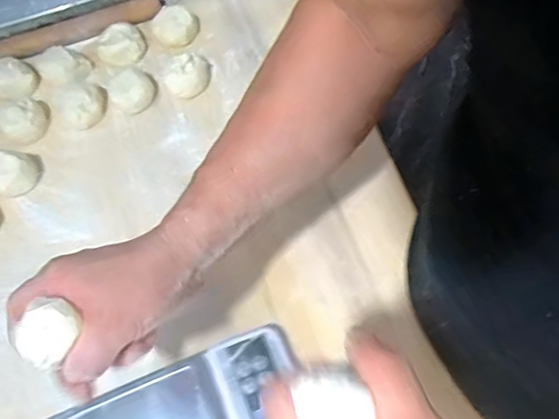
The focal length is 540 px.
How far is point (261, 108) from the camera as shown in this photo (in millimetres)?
360

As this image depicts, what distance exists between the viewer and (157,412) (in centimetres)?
43.7

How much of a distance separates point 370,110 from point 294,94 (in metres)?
0.058

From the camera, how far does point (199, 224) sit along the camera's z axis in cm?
34.3

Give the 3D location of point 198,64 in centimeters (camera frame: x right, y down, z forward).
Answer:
(-9.3, -16.5, 61.4)

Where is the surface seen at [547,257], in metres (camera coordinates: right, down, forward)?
(0.124, 0.022, 0.251)

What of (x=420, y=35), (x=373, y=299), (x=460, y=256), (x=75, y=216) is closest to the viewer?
(x=460, y=256)

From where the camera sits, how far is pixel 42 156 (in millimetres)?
604

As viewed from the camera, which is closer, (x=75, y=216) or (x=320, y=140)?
(x=320, y=140)

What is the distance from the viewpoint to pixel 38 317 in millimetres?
314

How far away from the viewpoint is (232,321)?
0.508 meters

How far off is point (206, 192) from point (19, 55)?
458 mm

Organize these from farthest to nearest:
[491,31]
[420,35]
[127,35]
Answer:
1. [127,35]
2. [420,35]
3. [491,31]

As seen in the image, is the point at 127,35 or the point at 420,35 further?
the point at 127,35

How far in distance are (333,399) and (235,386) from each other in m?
0.247

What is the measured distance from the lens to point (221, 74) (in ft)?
2.097

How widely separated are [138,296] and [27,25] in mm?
486

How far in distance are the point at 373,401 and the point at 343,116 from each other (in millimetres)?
205

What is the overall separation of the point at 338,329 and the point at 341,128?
20.9 centimetres

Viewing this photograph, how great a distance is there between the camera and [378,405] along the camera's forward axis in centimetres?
21.7

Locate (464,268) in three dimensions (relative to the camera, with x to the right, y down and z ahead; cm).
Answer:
(10.5, 3.4, 30.7)

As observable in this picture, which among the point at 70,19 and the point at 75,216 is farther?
the point at 70,19

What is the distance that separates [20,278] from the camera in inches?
21.48
